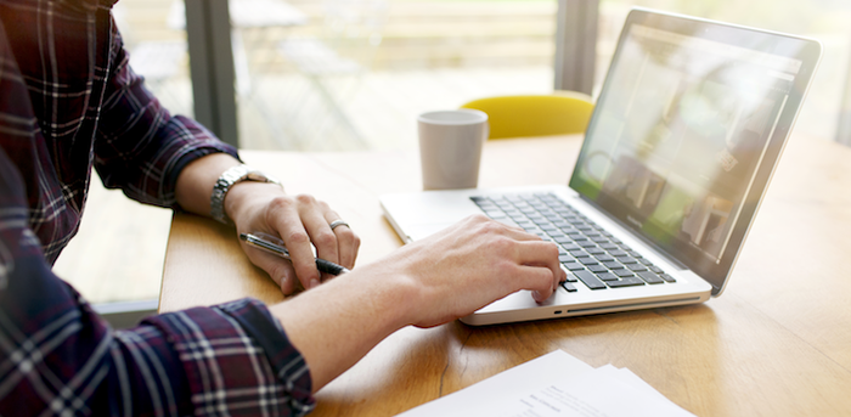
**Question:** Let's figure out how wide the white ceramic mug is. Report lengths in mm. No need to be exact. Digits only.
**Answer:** 90

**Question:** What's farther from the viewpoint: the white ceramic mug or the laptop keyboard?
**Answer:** white ceramic mug

